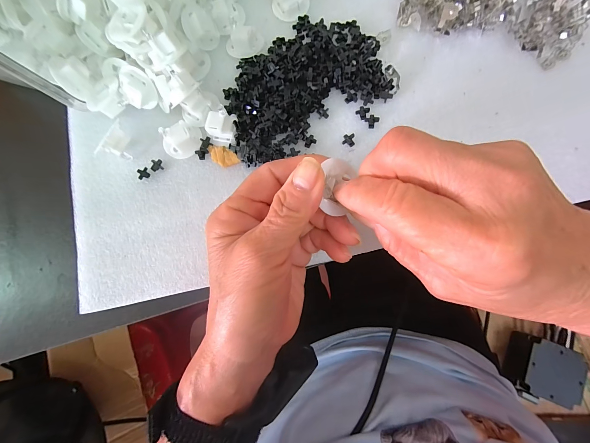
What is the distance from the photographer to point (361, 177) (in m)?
0.13

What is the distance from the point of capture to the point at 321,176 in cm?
14.1

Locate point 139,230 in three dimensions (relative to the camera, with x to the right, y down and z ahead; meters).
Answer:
(-0.126, 0.007, 0.215)

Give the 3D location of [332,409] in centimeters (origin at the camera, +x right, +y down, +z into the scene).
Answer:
(3.4, 17.4, 24.6)

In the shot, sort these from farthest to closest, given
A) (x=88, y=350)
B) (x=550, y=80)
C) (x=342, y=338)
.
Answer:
(x=88, y=350) > (x=342, y=338) > (x=550, y=80)

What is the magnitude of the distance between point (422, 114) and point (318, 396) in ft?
0.89

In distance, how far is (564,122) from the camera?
0.656 ft

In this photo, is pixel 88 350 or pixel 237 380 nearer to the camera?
pixel 237 380

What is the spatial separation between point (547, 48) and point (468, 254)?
0.23 metres

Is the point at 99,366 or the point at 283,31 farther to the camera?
the point at 99,366

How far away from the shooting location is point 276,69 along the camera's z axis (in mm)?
215

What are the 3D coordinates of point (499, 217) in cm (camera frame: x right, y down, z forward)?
(7.2, -0.1, 9.4)

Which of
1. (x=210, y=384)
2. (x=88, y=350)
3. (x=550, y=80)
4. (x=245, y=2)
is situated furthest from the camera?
(x=88, y=350)

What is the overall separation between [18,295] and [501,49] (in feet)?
1.46

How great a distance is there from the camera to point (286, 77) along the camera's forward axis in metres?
0.21

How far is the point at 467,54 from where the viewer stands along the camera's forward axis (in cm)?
21.8

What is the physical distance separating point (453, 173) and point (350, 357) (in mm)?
237

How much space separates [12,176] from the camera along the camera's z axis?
0.24 meters

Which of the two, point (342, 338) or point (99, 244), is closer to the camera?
point (99, 244)

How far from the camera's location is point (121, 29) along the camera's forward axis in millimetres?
189

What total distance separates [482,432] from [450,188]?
0.22 metres

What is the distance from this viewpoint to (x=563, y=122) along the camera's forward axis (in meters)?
0.20

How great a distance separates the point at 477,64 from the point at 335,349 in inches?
11.82
